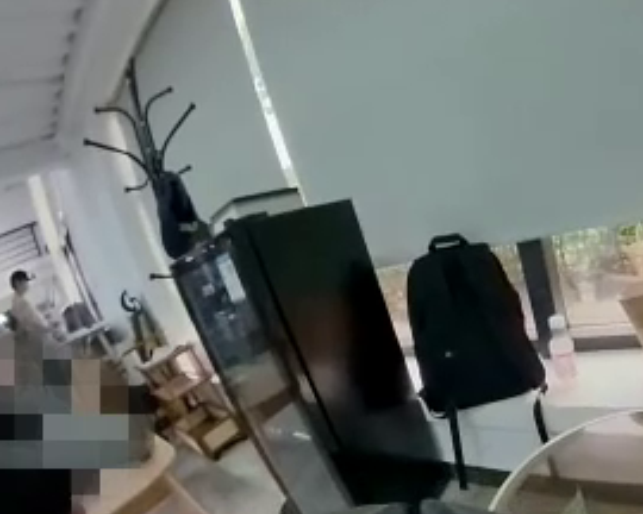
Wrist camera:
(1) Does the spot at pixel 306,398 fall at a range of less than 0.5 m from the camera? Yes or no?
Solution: no
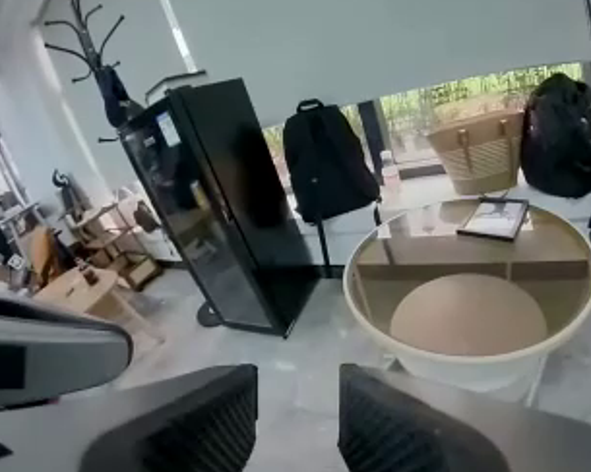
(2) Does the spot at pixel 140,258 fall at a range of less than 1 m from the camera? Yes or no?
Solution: no
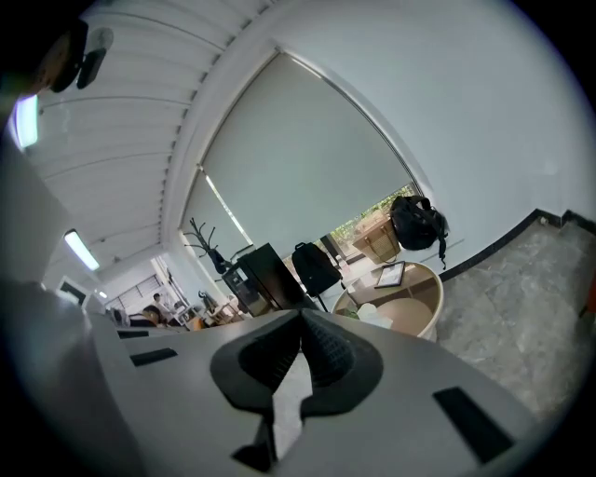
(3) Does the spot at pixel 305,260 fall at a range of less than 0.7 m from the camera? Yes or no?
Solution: no
